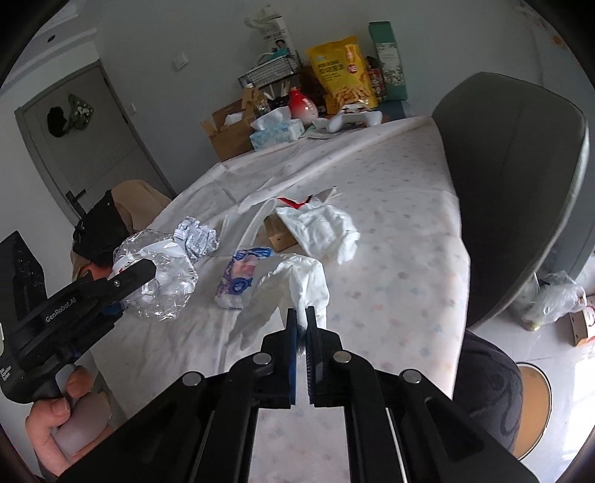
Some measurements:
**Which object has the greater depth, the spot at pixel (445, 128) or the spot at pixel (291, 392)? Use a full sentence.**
Between the spot at pixel (445, 128) and the spot at pixel (291, 392), the greater distance from the camera belongs to the spot at pixel (445, 128).

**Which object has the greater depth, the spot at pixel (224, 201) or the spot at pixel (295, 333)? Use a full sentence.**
Between the spot at pixel (224, 201) and the spot at pixel (295, 333), the greater distance from the camera belongs to the spot at pixel (224, 201).

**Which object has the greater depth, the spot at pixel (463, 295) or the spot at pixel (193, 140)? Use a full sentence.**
Between the spot at pixel (463, 295) and the spot at pixel (193, 140), the greater distance from the camera belongs to the spot at pixel (193, 140).

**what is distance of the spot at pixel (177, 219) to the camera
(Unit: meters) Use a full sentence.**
From the viewpoint of this photo, the spot at pixel (177, 219) is 0.498 m away.

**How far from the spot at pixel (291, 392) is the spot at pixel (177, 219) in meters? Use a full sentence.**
The spot at pixel (177, 219) and the spot at pixel (291, 392) sit about 0.536 m from each other.

